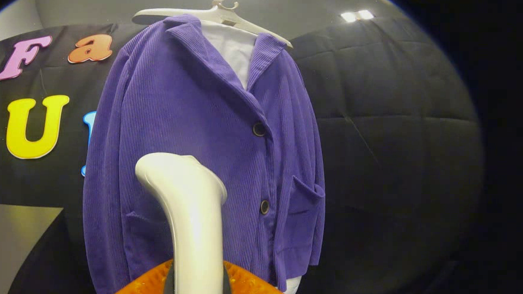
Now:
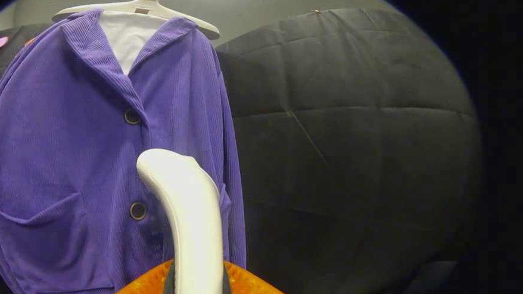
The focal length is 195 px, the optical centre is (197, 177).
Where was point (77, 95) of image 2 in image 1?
[209, 106]
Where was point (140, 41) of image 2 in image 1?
[243, 57]
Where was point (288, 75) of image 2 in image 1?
[343, 82]
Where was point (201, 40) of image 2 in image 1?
[287, 57]
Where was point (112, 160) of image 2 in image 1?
[247, 166]
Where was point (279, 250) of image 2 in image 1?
[333, 246]
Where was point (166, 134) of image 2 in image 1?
[281, 145]
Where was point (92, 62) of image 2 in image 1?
[225, 78]
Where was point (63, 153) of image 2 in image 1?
[206, 159]
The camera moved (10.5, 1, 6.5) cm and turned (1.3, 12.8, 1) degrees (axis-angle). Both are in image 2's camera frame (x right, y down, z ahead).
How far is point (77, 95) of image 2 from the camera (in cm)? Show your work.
In image 1: (209, 106)
Lens distortion: too large to triangulate
Depth ≈ 18.6 cm
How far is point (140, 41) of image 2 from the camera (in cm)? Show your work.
In image 1: (243, 57)
Lens distortion: too large to triangulate
Depth ≈ 23.1 cm
